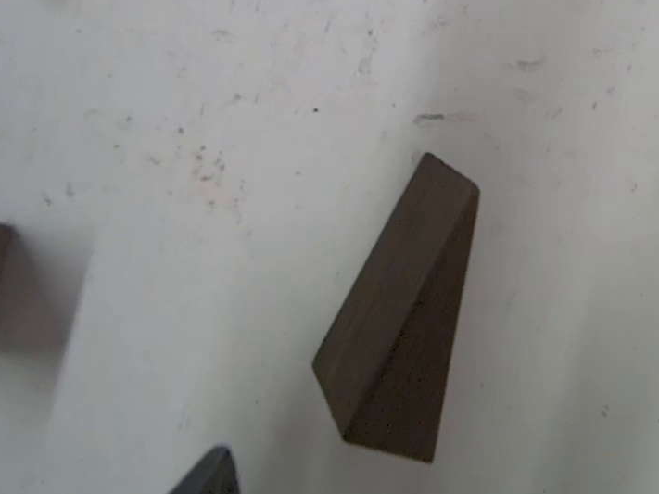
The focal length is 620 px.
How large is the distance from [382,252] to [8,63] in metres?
0.087

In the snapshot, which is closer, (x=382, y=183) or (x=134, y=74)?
(x=134, y=74)

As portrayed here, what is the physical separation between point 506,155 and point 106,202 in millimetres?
98

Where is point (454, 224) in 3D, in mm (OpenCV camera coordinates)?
(28, -5, 138)

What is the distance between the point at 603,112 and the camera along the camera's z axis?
170mm

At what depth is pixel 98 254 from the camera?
149mm

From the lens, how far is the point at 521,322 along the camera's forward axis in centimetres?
18.9

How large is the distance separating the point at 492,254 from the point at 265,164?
0.229 feet

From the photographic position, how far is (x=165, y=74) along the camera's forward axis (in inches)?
5.42

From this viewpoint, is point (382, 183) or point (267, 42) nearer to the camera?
point (267, 42)

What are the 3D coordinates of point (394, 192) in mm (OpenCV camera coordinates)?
(18, -13, 162)

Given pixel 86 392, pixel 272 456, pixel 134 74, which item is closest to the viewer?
pixel 134 74

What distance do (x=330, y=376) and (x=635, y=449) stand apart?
13.4 cm

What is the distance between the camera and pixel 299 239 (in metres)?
0.160

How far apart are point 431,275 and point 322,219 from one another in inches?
1.29

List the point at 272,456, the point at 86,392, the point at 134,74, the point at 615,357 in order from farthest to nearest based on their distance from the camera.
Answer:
1. the point at 615,357
2. the point at 272,456
3. the point at 86,392
4. the point at 134,74

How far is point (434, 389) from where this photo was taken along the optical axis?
0.493 feet

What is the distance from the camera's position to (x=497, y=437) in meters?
0.203

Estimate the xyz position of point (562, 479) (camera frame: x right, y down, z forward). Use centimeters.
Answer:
(8.1, 7.4, 21.8)

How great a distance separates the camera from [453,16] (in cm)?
14.8

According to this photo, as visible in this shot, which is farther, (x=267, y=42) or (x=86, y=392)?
(x=86, y=392)

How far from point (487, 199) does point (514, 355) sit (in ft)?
0.165

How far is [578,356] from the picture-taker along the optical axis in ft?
0.660
